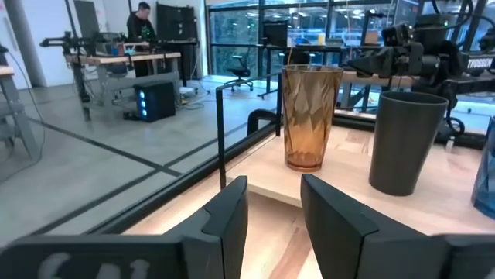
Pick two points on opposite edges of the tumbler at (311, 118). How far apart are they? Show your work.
True span ≈ 6.8 cm
Endpoints: (284, 116), (331, 120)
Apparent span = √((331 - 284)² + (120 - 116)²) = 47 px
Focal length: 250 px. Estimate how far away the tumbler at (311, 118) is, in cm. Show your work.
Distance = focal length · true span / apparent span = 250 · 6.8 / 47 = 36.2 cm
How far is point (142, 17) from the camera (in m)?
3.483
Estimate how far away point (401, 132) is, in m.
0.302
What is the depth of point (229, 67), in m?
5.469
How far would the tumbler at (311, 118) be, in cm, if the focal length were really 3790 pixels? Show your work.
Distance = focal length · true span / apparent span = 3790 · 6.8 / 47 = 548.3 cm
